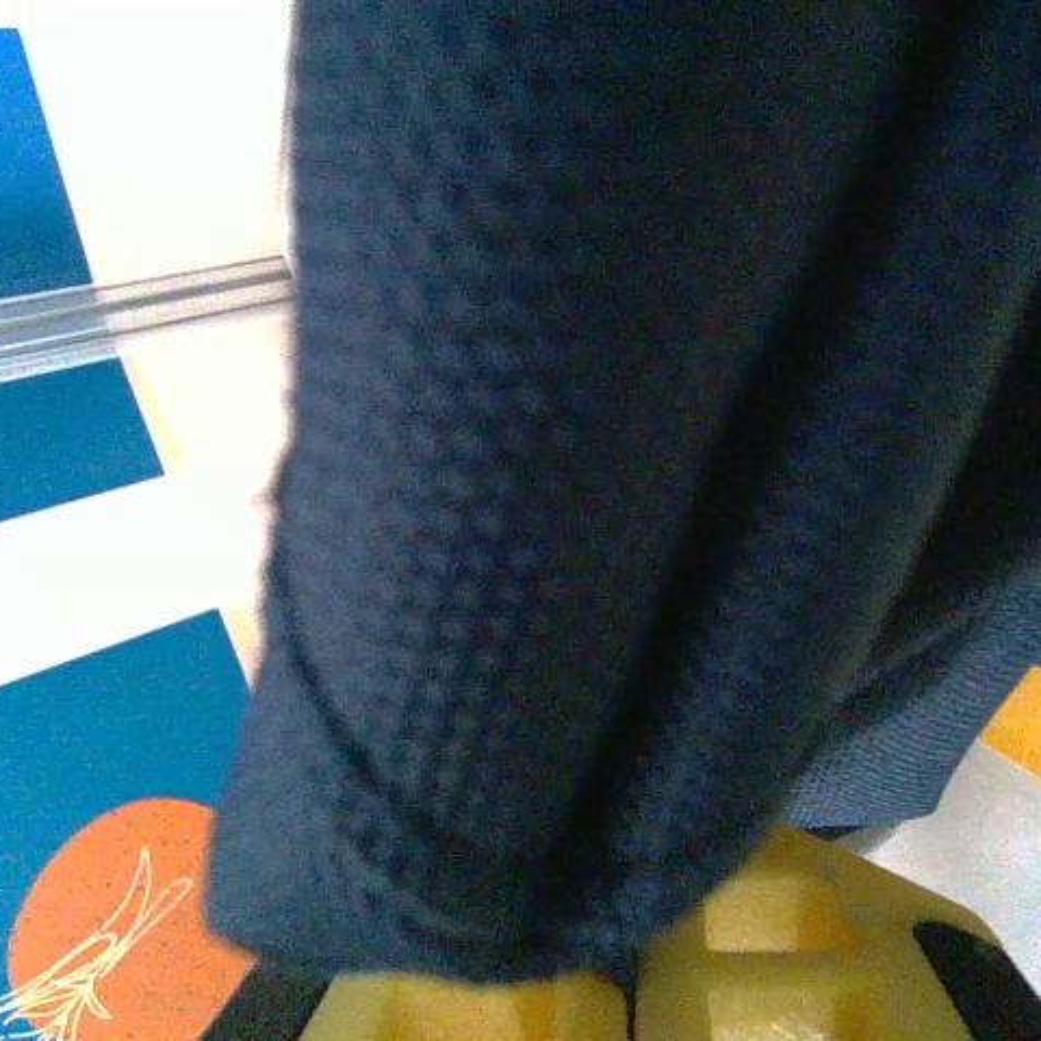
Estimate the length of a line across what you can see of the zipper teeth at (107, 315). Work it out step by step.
Real span ≈ 4.8 cm
Endpoints: (103, 287), (114, 354)
Span in the image = √((114 - 103)² + (354 - 287)²) = 68 px
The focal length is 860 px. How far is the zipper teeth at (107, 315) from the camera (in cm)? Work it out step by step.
Depth = focal length × real span / span in the image = 860 × 4.8 / 68 = 60.7 cm
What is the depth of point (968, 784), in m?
0.214
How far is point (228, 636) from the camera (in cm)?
62.5
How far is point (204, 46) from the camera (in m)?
0.447
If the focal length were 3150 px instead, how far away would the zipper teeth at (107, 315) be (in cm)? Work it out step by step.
Depth = focal length × real span / span in the image = 3150 × 4.8 / 68 = 222.4 cm
